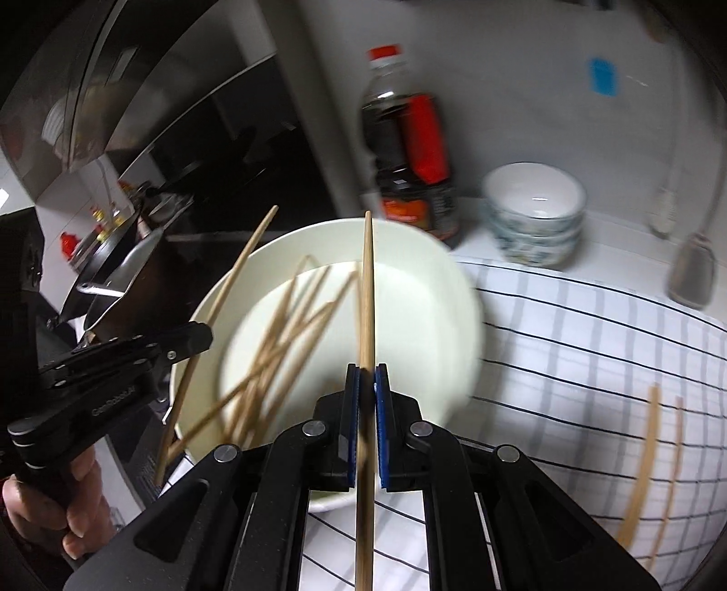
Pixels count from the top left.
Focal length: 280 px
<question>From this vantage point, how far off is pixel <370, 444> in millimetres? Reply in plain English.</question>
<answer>Relative to the camera, pixel <370, 444> sits at a depth of 97 millimeters.</answer>
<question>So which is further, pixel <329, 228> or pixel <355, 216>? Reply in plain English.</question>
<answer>Of the two, pixel <329, 228> and pixel <355, 216>, the farther is pixel <355, 216>.</answer>
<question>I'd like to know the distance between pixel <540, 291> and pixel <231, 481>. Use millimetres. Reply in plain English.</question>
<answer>Pixel <540, 291> and pixel <231, 481> are 303 millimeters apart.</answer>
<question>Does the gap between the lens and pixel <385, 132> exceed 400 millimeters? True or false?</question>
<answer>false</answer>
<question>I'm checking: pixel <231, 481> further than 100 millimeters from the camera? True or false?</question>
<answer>false</answer>
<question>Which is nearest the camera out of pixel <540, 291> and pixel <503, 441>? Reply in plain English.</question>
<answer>Looking at pixel <540, 291> and pixel <503, 441>, the camera sits closer to pixel <503, 441>.</answer>
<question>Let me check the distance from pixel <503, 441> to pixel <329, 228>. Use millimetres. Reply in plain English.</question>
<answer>Measured point to point, pixel <503, 441> and pixel <329, 228> are 283 millimeters apart.</answer>
